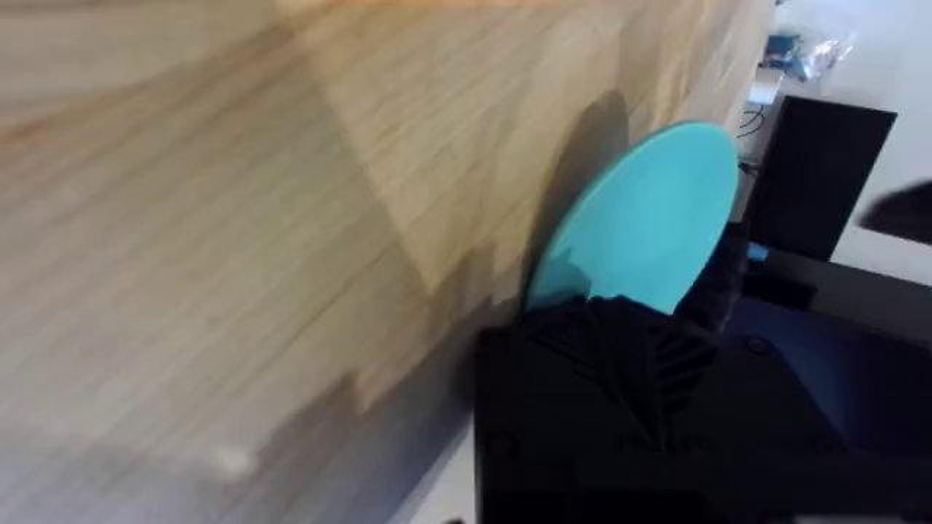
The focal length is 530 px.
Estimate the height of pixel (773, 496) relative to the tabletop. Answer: 2.9 inches
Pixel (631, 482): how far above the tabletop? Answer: 2.2 inches
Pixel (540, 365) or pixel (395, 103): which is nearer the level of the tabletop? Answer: pixel (395, 103)
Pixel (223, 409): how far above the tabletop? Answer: 0.0 inches
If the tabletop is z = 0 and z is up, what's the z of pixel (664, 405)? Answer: 2.2 inches
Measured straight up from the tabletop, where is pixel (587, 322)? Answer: 1.2 inches
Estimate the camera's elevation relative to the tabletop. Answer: 2.3 inches
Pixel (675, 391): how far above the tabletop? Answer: 2.2 inches
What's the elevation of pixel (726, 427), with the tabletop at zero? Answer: 2.6 inches
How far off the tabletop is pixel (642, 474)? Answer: 2.2 inches
